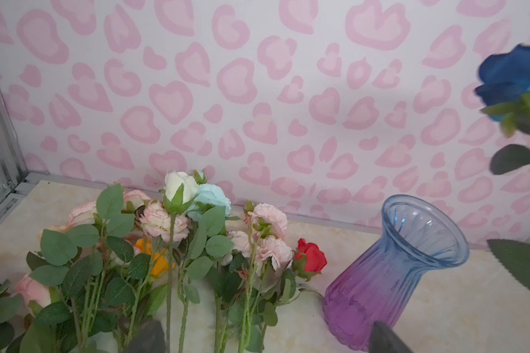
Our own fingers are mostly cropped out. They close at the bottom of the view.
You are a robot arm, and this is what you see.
Query: From the jaws, how far left or right is the ribbed pink vase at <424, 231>, in centimeters?
Result: 20.9 cm right
Query: From the jaws, how far left or right is the red rose at <317, 258>, in centimeters?
Result: 9.7 cm right
Query: What's the forward offset of the ribbed pink vase from the fingertips along the tool axis, in centimeters?
Result: 22.5 cm
Query: Would a 20 cm advance of the TCP along its approach vector fall short of the red rose at <317, 258>?
Result: yes
